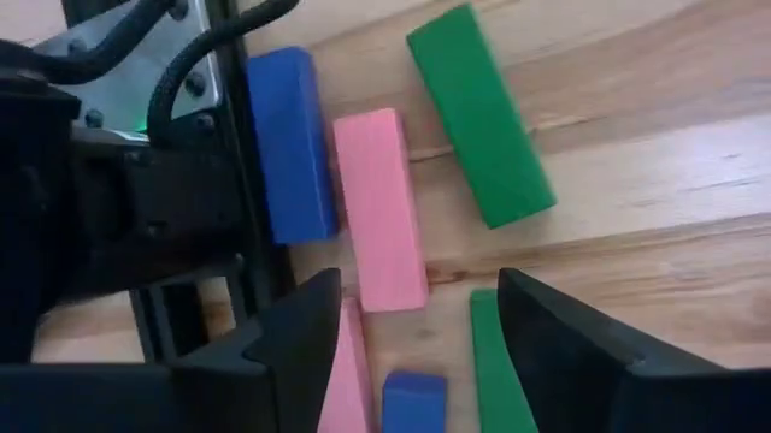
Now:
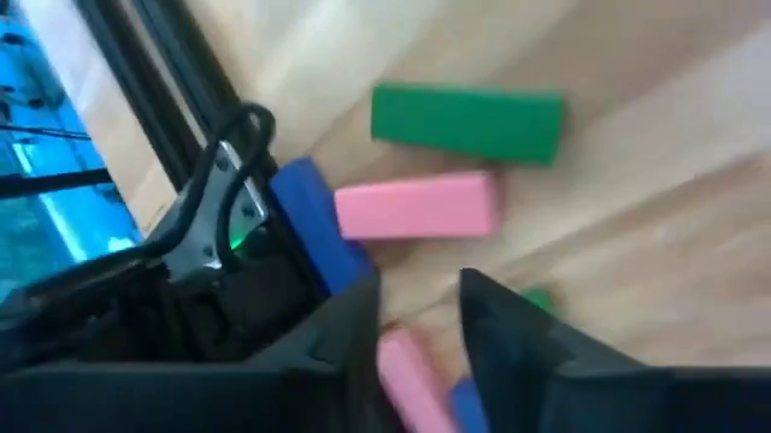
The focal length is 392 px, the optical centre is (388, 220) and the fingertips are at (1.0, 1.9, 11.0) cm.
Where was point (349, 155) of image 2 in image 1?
[357, 74]
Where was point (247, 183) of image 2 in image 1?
[211, 53]
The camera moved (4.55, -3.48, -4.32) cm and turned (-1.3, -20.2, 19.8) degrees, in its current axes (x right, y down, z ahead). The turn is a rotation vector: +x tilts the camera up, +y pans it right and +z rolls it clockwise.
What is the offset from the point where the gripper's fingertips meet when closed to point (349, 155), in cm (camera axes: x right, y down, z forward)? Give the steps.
Same point in image 1: (357, 74)
Lens distortion: small
Without the rotation = (357, 74) rotated by (1.3, 20.2, -19.8) degrees = (444, 58)
Parallax in y = 58 - 155 = -97 px
Pixels from centre = 58 - 220 = -162 px
Depth = (focal length · move down - pixels from centre · move ahead) / parallax = (392 · (-3.48) - (-162) · (-4.32)) / (-97) = (-1364.16 - 699.84) / (-97) = -2064 / (-97) = 21.3 cm
Right of the camera = (x - centre x) · depth / focal length = (349 - 388) · 21.3 / 392 = -2.1 cm
Down from the camera = (y - centre y) · depth / focal length = (155 - 220) · 21.3 / 392 = -3.5 cm
Offset = (right, down, depth) - fingertips = (-2.1, -3.5, 21.3) - (1.0, 1.9, 11.0) = (-3.1, -5.4, 10.3) cm
Between the fingers? no
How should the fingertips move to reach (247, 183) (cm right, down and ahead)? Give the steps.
Same point in image 1: (211, 53)
Lens distortion: small
Without the rotation = (211, 53) rotated by (1.3, 20.2, -19.8) degrees = (315, 102)
Parallax in y = 102 - 183 = -81 px
Pixels from centre = 102 - 220 = -118 px
Depth = (focal length · move down - pixels from centre · move ahead) / parallax = (392 · (-3.48) - (-118) · (-4.32)) / (-81) = (-1364.16 - 509.76) / (-81) = -1873.92 / (-81) = 23.1 cm
Right of the camera = (x - centre x) · depth / focal length = (247 - 388) · 23.1 / 392 = -8.3 cm
Down from the camera = (y - centre y) · depth / focal length = (183 - 220) · 23.1 / 392 = -2.2 cm
Offset = (right, down, depth) - fingertips = (-8.3, -2.2, 23.1) - (1.0, 1.9, 11.0) = (-9.3, -4.1, 12.1) cm
Between the fingers? no
